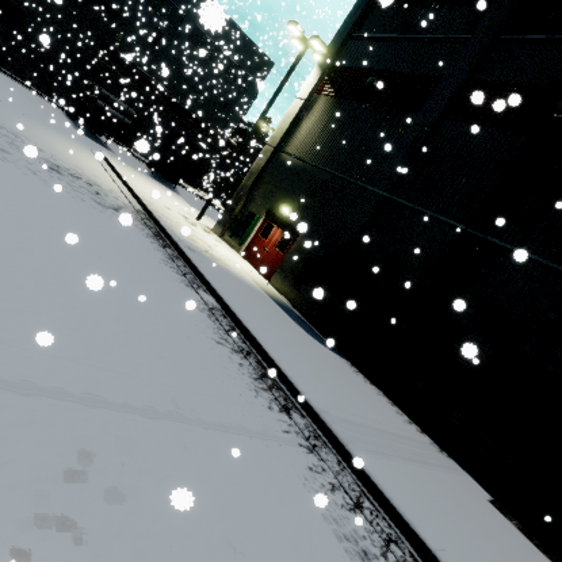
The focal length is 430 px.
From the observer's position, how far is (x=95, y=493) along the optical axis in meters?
3.30

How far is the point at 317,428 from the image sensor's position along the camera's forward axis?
6841 mm

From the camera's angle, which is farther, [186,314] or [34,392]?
[186,314]

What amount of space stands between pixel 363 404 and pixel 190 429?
17.1 ft

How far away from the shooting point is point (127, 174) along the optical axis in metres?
21.9

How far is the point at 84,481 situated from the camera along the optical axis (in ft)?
11.0

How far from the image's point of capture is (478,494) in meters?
8.04

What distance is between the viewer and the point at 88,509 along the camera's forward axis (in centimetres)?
313

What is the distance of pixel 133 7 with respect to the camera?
3824 cm

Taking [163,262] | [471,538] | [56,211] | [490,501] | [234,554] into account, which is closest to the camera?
[234,554]

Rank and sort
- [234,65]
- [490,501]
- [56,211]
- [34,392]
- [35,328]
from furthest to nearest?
1. [234,65]
2. [56,211]
3. [490,501]
4. [35,328]
5. [34,392]

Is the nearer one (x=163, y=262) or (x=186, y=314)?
(x=186, y=314)

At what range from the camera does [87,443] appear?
375cm

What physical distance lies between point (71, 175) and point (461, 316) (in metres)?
12.5

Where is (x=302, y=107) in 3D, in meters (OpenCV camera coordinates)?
(1.06, -7.85, 20.29)

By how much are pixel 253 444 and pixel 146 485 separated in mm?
1908

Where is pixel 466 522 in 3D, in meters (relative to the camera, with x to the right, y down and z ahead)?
(2.91, 3.78, 6.38)

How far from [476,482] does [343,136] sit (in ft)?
43.9

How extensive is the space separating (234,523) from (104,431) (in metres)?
1.46

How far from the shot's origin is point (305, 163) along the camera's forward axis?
18.6 metres

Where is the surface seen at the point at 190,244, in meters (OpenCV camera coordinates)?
(-2.89, -1.14, 14.34)

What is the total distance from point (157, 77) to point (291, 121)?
25879 mm

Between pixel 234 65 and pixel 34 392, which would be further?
pixel 234 65
